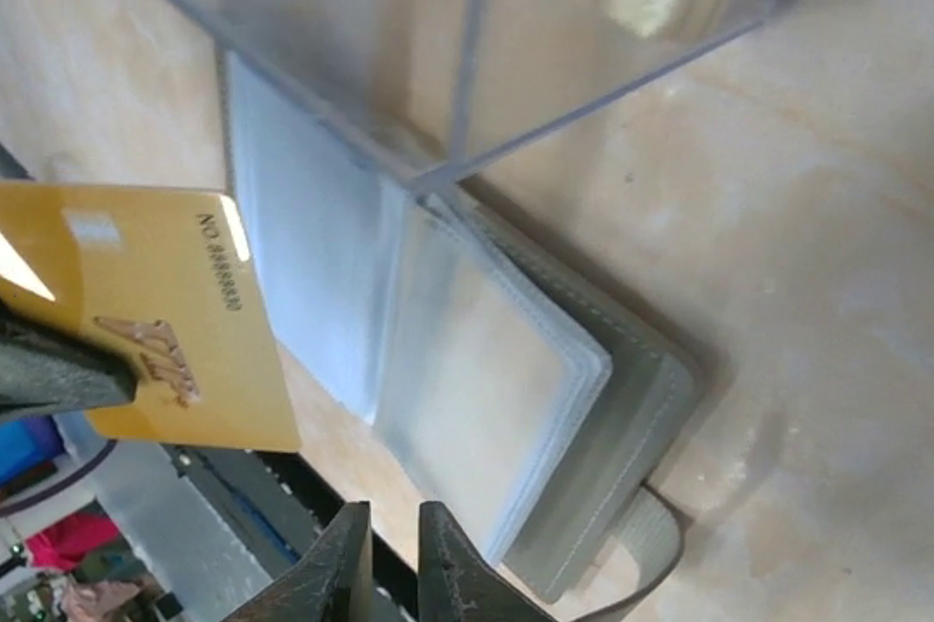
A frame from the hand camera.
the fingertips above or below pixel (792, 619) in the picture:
above
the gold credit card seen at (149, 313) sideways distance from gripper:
left: 5 cm
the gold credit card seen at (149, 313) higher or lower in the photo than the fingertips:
higher
